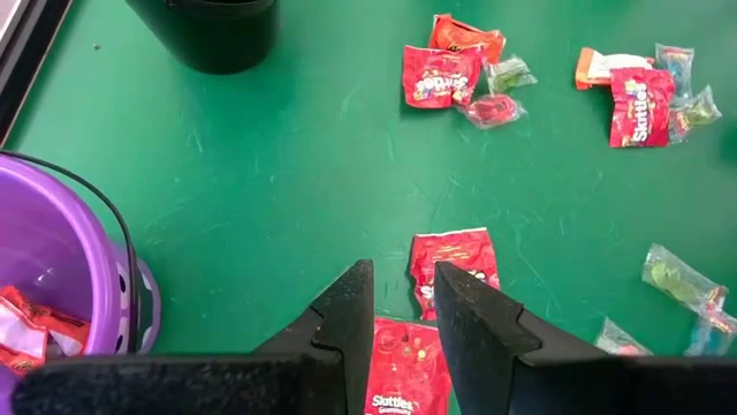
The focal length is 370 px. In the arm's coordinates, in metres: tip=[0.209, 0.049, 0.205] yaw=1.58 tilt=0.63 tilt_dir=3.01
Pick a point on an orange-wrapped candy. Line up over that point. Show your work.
Orange-wrapped candy: at (454, 36)
Spot straight below the gripper: (360, 302)
Gap right in the image ≈ 0.089 m
Gap up in the image ≈ 0.250 m
Image right, in the arm's axes = (cos(yaw), sin(yaw)) = (cos(1.58), sin(1.58)) = (-0.009, 1.000)
Image up, in the arm's axes = (-sin(yaw), cos(yaw)) = (-1.000, -0.009)
Move = gap right × image right + gap up × image up = 0.089 × (-0.009, 1.000) + 0.250 × (-1.000, -0.009) = (-0.251, 0.087) m
Goal = tip + move = (0.209, 0.049) + (-0.251, 0.087) = (-0.042, 0.136) m
Distance to move = √((-0.251)² + 0.087²) = 0.266 m
Lined up before moving (within 0.02 m)? 0.266 ≥ 0.02, so no
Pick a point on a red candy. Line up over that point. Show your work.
Red candy: at (643, 87)
Spot straight below the gripper: (360, 302)
Gap right in the image ≈ 0.282 m
Gap up in the image ≈ 0.206 m
Image right, in the arm's axes = (cos(yaw), sin(yaw)) = (cos(1.58), sin(1.58)) = (-0.009, 1.000)
Image up, in the arm's axes = (-sin(yaw), cos(yaw)) = (-1.000, -0.009)
Move = gap right × image right + gap up × image up = 0.282 × (-0.009, 1.000) + 0.206 × (-1.000, -0.009) = (-0.209, 0.280) m
Goal = tip + move = (0.209, 0.049) + (-0.209, 0.280) = (0.000, 0.329) m
Distance to move = √((-0.209)² + 0.280²) = 0.349 m
Lined up before moving (within 0.02 m)? 0.349 ≥ 0.02, so no
